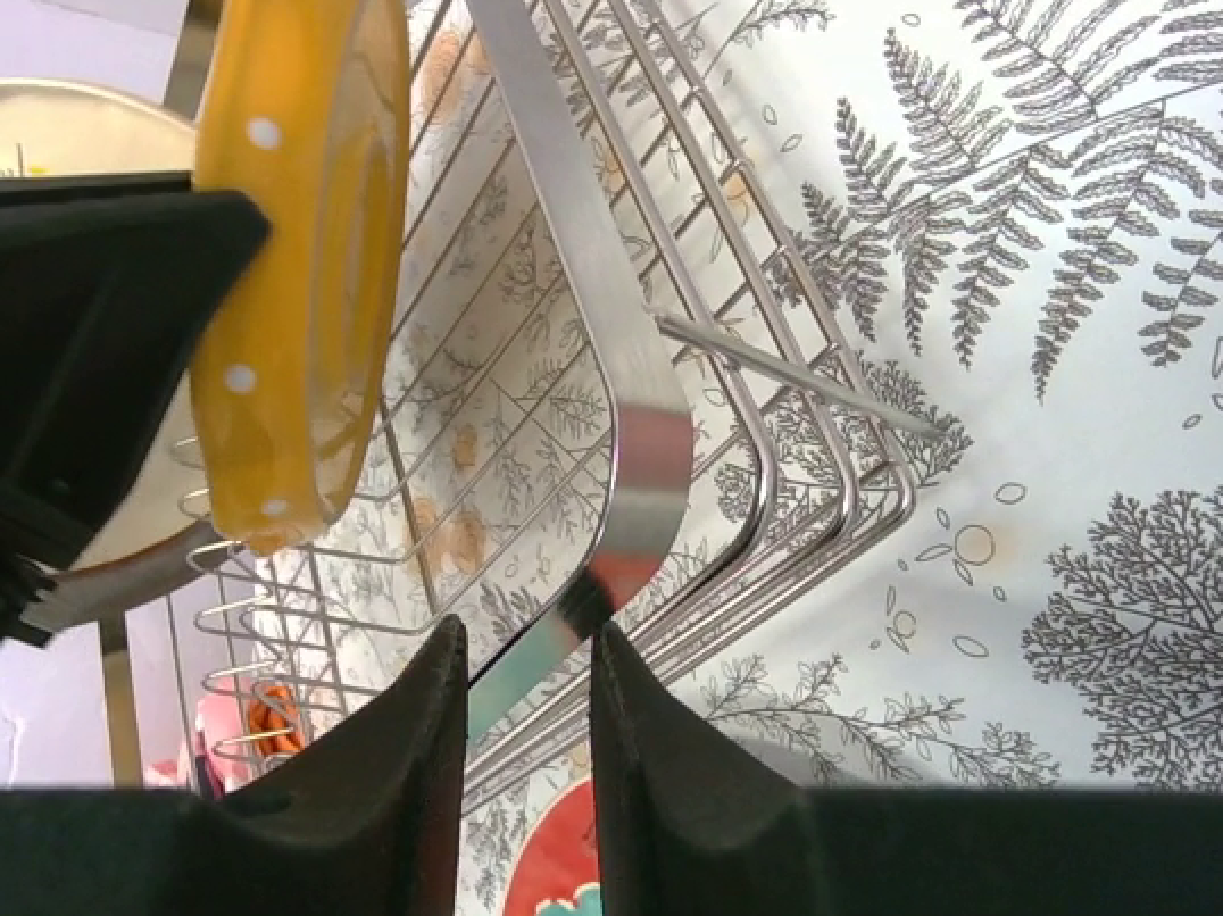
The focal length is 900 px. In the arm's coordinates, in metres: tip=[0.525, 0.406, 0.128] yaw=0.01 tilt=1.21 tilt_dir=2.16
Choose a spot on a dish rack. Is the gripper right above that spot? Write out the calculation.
Dish rack: at (610, 292)
Going straight down, the gripper lands at: (907, 612)
Offset right in the image: about 0.018 m (measured parallel to the ground, though from here the point appears left of the landing spot)
Offset up in the image: about 0.055 m
Image right, in the arm's axes = (cos(yaw), sin(yaw)) = (cos(0.01), sin(0.01)) = (1.000, 0.010)
Image up, in the arm's axes = (-sin(yaw), cos(yaw)) = (-0.010, 1.000)
Move = offset right * image right + offset up * image up = 0.018 * (1.000, 0.010) + 0.055 * (-0.010, 1.000) = (0.017, 0.055) m
Goal = tip + move = (0.525, 0.406) + (0.017, 0.055) = (0.542, 0.461) m
Distance to move = sqrt(0.017^2 + 0.055^2) = 0.058 m
Lined up (within 0.02 m)? 0.058 >= 0.02, so no
